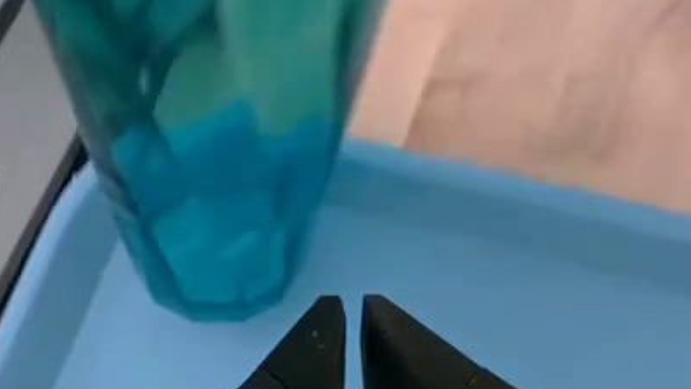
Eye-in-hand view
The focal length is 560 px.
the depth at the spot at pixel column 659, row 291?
19.8 centimetres

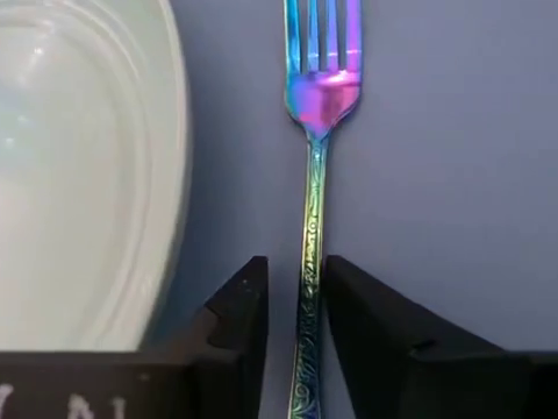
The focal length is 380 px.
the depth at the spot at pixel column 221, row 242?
12.3 centimetres

